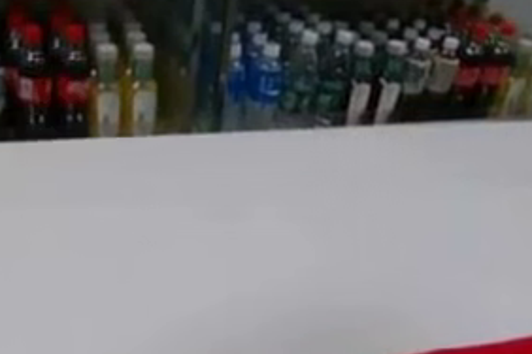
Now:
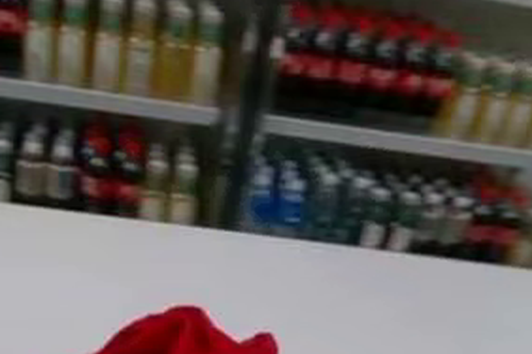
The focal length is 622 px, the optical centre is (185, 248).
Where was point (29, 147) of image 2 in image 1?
out of view
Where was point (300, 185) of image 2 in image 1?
[275, 50]
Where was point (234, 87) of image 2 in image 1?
out of view
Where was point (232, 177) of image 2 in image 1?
[201, 54]
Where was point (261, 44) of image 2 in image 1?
out of view
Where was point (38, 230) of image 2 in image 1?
[82, 183]
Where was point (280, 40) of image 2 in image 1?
out of view
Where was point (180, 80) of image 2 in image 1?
out of view
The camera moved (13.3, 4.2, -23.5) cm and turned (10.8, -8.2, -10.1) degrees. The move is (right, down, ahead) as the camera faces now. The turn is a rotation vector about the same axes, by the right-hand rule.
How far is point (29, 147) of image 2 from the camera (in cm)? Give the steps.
Same point in image 1: out of view, so can't triangulate
Depth ≈ 138.3 cm
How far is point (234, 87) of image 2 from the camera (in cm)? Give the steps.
Same point in image 1: out of view, so can't triangulate
Depth ≈ 129.5 cm
